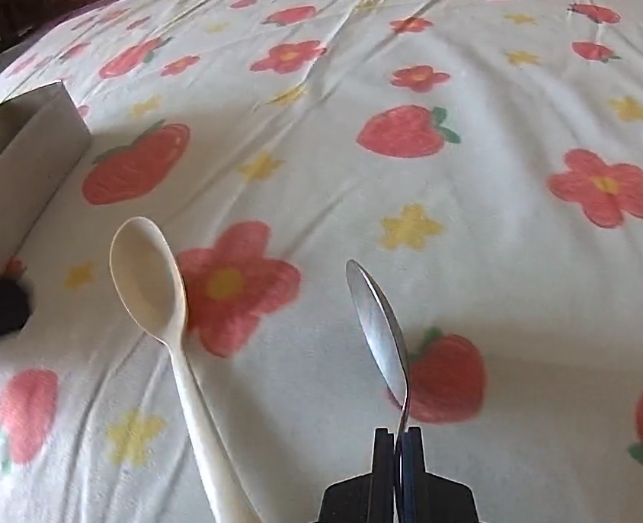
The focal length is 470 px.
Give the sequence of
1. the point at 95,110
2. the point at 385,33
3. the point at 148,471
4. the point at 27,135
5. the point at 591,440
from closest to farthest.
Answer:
the point at 591,440, the point at 148,471, the point at 27,135, the point at 385,33, the point at 95,110

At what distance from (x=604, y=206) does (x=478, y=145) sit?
72 millimetres

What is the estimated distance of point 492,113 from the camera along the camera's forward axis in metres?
0.24

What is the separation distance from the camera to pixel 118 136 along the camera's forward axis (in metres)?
0.32

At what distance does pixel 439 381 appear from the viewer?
0.15 meters

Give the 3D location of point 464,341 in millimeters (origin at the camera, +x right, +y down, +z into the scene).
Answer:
(51, 28, 160)

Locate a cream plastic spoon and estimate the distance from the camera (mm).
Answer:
(151,284), 198 mm

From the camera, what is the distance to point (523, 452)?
0.13m

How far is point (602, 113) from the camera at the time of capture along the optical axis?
0.758ft

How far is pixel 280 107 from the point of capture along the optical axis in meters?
0.29

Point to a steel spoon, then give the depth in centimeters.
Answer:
(381,327), 14.3 centimeters

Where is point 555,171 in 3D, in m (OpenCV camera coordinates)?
(0.111, -0.047, 0.206)

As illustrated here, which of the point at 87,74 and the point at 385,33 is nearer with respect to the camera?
the point at 385,33

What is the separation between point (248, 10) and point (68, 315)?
1.217ft

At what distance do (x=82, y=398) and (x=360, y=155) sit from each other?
17.6 centimetres

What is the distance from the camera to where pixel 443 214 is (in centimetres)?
20.1

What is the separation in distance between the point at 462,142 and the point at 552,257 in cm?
8.5

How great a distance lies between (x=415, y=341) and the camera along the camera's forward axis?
0.538 feet

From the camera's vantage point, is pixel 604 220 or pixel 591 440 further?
pixel 604 220
